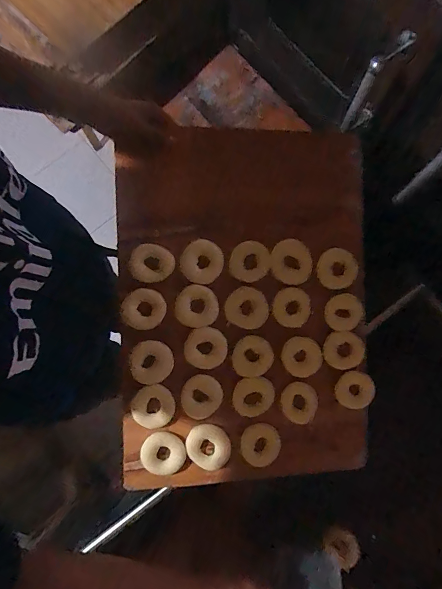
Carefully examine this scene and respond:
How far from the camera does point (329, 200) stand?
0.667 meters

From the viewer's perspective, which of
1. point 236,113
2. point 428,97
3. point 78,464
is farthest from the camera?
point 78,464

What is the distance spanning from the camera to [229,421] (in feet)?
2.060

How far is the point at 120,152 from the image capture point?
619 mm

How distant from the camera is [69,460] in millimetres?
1328

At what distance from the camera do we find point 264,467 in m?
0.628

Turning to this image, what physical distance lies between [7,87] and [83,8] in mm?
397

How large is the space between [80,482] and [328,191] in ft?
4.086

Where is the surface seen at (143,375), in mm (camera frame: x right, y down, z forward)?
(-129, 135, 606)

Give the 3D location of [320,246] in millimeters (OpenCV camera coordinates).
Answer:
(178, -86, 655)

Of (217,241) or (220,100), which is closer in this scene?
(217,241)

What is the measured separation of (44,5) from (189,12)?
406 mm

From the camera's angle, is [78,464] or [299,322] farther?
[78,464]

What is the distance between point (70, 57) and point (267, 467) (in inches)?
37.46

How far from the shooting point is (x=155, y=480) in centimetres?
61.0

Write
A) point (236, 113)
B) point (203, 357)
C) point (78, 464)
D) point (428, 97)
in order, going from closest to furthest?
point (203, 357), point (428, 97), point (236, 113), point (78, 464)

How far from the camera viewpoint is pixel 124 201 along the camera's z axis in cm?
62.7

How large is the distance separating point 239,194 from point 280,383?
1.121ft

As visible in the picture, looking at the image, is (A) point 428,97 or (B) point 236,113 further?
(B) point 236,113

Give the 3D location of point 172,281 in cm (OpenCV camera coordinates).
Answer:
(-8.2, -2.1, 62.3)

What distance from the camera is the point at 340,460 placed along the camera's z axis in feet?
2.115

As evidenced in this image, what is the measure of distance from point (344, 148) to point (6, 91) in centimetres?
57.2

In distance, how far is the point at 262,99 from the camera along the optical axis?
1.043 metres
